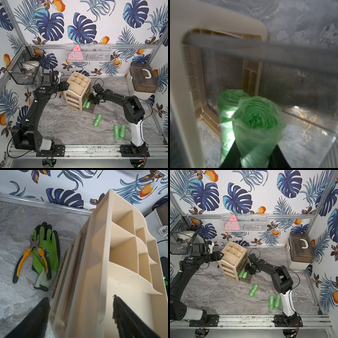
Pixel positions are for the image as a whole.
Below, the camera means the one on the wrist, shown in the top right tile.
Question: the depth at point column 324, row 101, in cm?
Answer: Point column 324, row 101 has a depth from the camera of 8.5 cm.

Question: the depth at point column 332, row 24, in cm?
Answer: Point column 332, row 24 has a depth from the camera of 6.7 cm.

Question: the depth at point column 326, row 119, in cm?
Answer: Point column 326, row 119 has a depth from the camera of 8.9 cm.

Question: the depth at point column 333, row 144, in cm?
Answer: Point column 333, row 144 has a depth from the camera of 9.2 cm.

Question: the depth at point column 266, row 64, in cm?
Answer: Point column 266, row 64 has a depth from the camera of 10.7 cm.

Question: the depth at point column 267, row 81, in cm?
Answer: Point column 267, row 81 has a depth from the camera of 11.3 cm.

